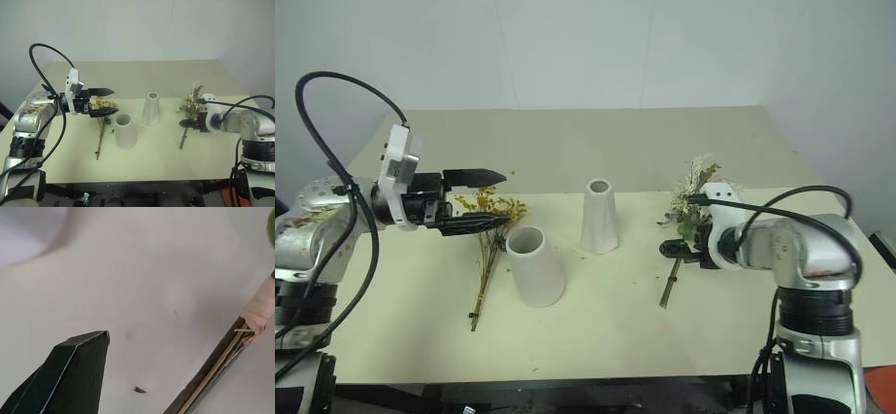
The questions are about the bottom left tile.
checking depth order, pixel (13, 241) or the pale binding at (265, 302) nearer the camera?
The pale binding at (265, 302), by the look of it.
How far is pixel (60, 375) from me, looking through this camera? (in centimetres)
Roughly 6.8 cm from the viewpoint.
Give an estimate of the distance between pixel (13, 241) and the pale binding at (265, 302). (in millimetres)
Around 152 mm.
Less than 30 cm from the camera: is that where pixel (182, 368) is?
yes
